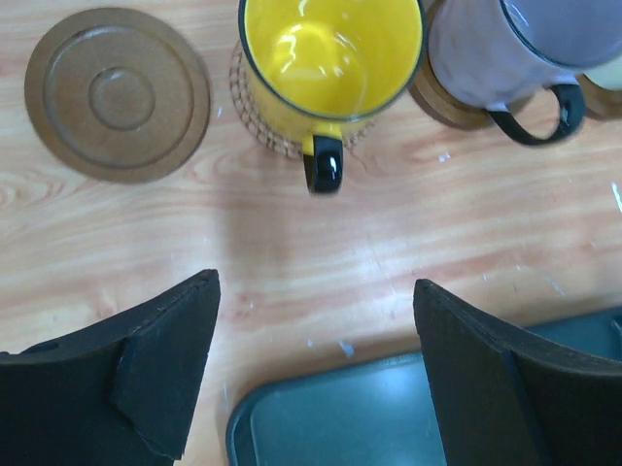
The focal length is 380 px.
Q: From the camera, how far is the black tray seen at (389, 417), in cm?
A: Around 28.6 centimeters.
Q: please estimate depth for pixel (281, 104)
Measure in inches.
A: Around 6.9 inches.
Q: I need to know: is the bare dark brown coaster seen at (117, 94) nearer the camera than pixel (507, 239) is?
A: Yes.
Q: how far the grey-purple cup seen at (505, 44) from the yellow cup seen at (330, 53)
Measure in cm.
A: Around 11.0 centimeters.
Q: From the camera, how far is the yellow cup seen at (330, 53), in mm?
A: Around 255 millimeters.
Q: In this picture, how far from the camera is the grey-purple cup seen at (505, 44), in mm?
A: Around 193 millimeters.
